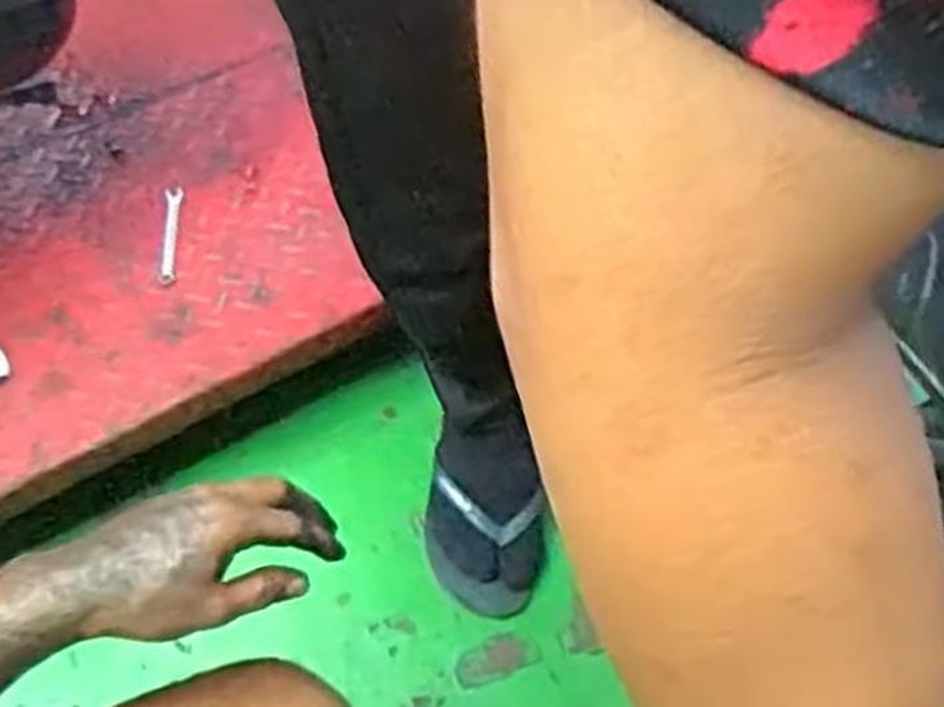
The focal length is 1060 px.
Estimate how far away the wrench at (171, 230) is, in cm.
102.1
